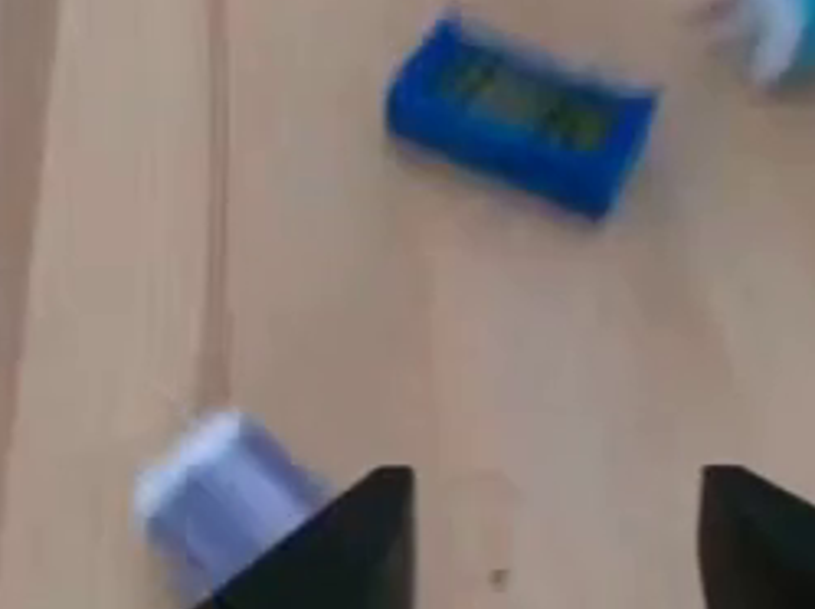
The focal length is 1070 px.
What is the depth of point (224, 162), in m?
0.27
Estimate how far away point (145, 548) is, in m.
0.22
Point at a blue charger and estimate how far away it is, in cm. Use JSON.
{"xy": [531, 122], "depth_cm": 26.5}
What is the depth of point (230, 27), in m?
0.30
